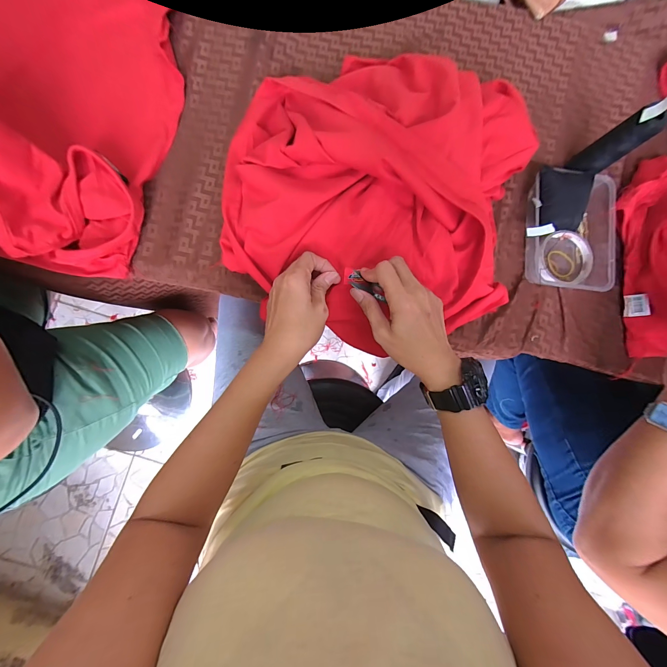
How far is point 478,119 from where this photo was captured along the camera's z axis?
36.0cm

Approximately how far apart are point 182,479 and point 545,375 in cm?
67.0

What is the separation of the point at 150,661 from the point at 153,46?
67.2 cm

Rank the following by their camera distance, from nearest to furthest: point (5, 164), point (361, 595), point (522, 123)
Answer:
point (361, 595)
point (5, 164)
point (522, 123)

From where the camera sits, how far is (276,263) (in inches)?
14.13

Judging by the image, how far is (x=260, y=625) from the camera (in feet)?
0.631

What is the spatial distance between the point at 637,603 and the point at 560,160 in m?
0.603

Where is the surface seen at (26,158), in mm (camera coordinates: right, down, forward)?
(-359, -205, 339)

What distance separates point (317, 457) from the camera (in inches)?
15.78

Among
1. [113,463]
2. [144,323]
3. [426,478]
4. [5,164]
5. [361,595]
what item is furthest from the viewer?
[113,463]

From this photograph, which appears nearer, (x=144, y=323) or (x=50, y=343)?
(x=50, y=343)

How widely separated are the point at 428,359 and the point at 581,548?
0.357 metres

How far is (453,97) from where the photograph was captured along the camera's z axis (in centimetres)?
34.9

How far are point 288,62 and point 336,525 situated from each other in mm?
616

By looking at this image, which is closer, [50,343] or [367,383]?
[50,343]

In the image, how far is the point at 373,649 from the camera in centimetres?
18.6

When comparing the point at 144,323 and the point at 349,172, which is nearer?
the point at 349,172

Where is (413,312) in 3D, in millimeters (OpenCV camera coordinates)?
(82, -22, 298)

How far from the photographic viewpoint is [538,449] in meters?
0.602

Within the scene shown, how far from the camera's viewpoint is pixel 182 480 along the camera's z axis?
292mm

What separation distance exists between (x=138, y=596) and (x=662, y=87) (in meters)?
0.946

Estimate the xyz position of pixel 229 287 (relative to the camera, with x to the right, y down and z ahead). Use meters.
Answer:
(-0.146, -0.064, 0.404)

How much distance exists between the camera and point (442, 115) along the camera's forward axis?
34.7cm
